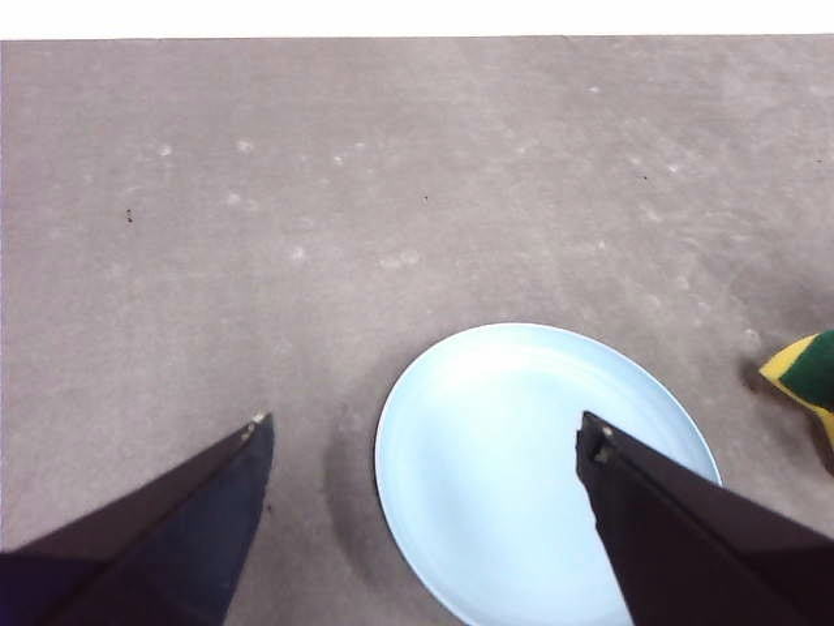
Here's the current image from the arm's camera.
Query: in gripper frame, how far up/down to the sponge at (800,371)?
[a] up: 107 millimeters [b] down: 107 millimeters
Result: [b] down: 107 millimeters
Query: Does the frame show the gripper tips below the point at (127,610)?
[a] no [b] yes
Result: [a] no
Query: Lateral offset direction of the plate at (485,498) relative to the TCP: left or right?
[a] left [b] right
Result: [b] right
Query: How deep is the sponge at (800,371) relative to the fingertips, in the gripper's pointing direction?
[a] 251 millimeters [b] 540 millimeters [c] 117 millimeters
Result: [a] 251 millimeters
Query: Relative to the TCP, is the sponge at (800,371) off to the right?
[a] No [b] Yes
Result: [b] Yes
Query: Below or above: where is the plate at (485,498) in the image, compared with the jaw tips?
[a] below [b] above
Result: [a] below
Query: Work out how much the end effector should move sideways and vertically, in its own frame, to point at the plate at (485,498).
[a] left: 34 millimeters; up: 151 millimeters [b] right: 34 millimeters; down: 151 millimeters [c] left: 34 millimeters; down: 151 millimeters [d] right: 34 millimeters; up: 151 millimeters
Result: [b] right: 34 millimeters; down: 151 millimeters
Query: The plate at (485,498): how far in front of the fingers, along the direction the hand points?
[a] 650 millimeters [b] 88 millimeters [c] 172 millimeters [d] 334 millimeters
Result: [c] 172 millimeters
